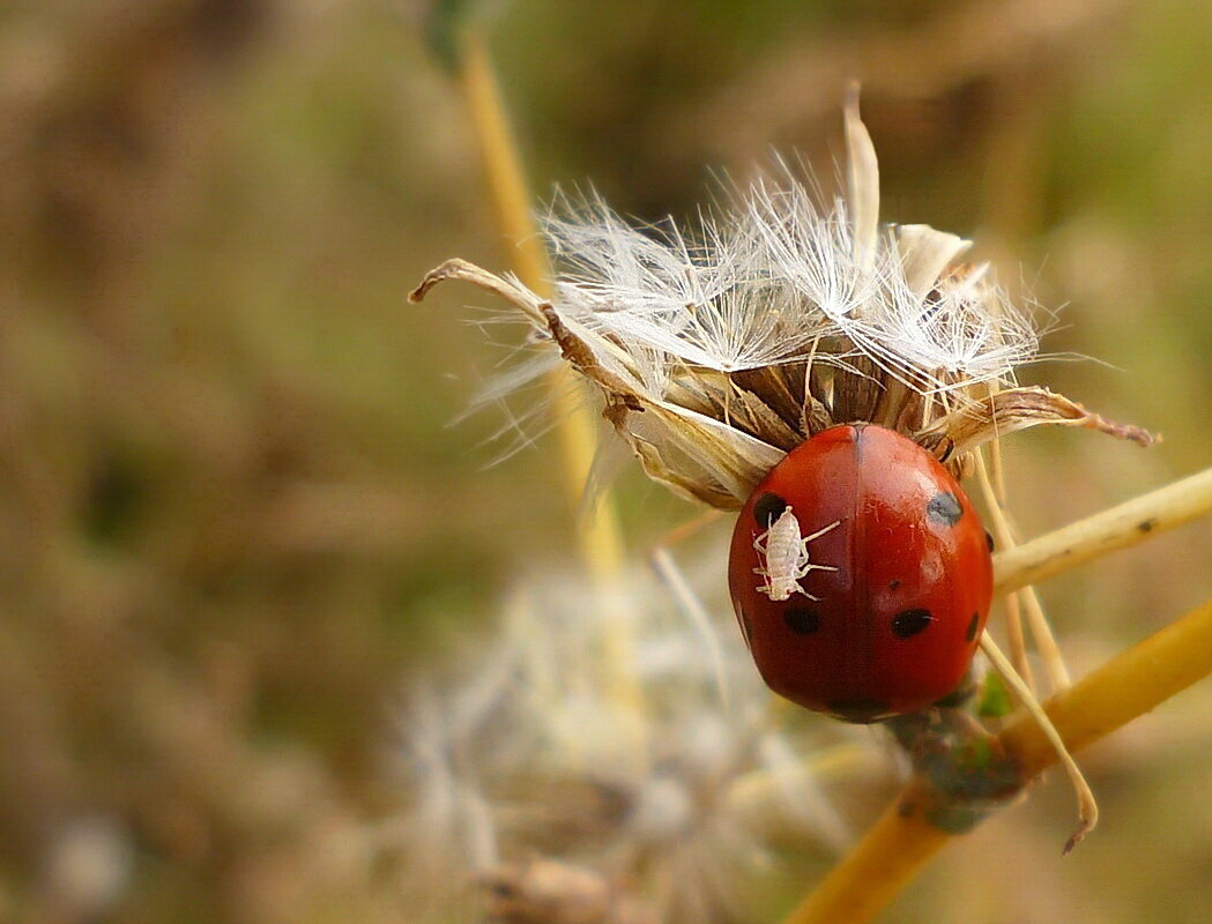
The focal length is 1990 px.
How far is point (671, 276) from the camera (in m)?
0.05
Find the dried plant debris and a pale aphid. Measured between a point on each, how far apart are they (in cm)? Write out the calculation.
Dried plant debris: pixel (781, 329), depth ≈ 4.9 cm
Pale aphid: pixel (787, 557), depth ≈ 4.4 cm
Gap across the image ≈ 0.5 cm
Depth gap = 4.9 − 4.4 = 0.5 cm
Total distance = √(gap across the image² + depth gap²) = √(0.5² + 0.5²) = 0.7 cm
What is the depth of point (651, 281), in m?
0.05
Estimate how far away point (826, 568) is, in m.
0.04
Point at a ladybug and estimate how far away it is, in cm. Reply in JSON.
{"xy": [860, 574], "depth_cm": 4.5}
